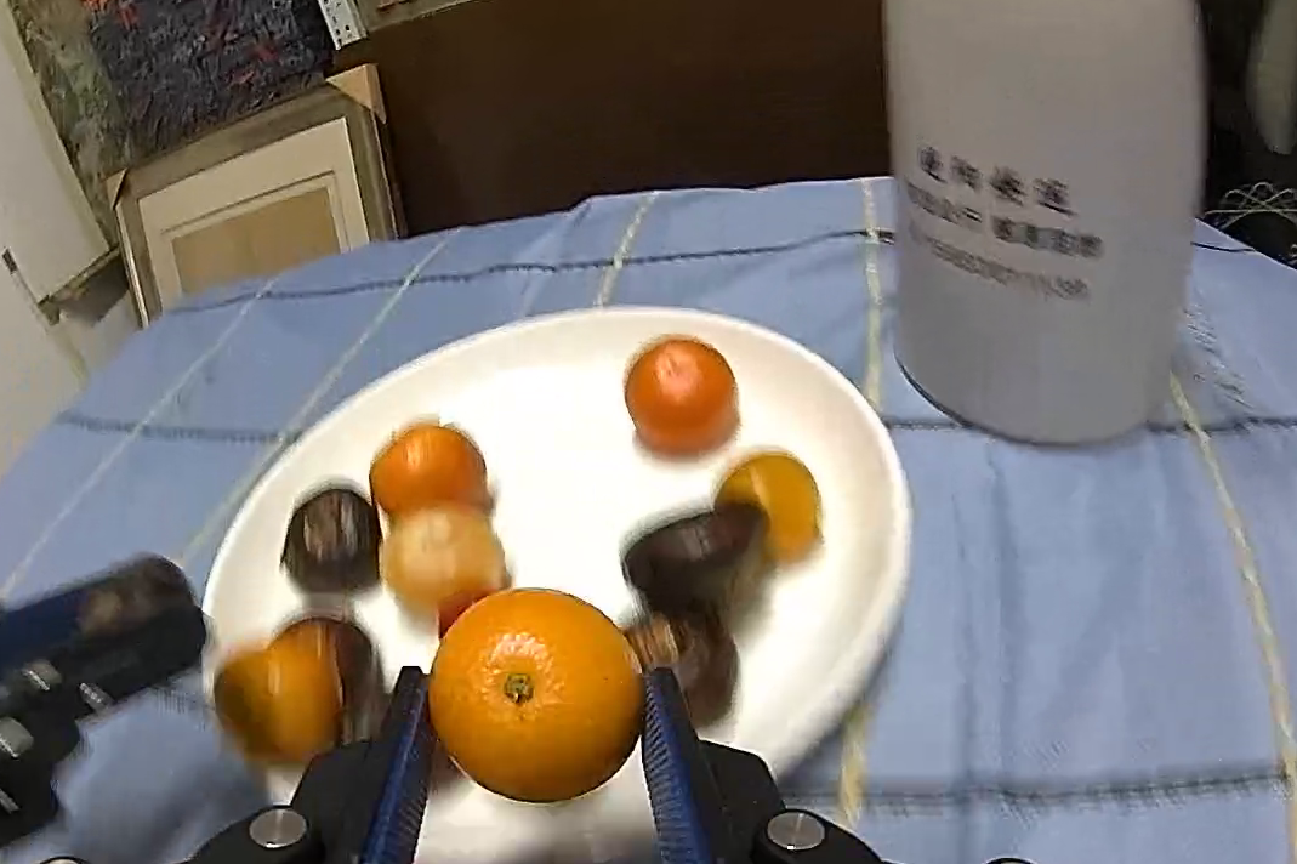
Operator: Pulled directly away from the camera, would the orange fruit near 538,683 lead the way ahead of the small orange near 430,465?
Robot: No.
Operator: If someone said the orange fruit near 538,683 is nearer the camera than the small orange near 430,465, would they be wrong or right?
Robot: Right.
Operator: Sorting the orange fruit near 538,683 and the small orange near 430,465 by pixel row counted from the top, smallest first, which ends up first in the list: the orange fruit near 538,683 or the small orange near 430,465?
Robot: The small orange.
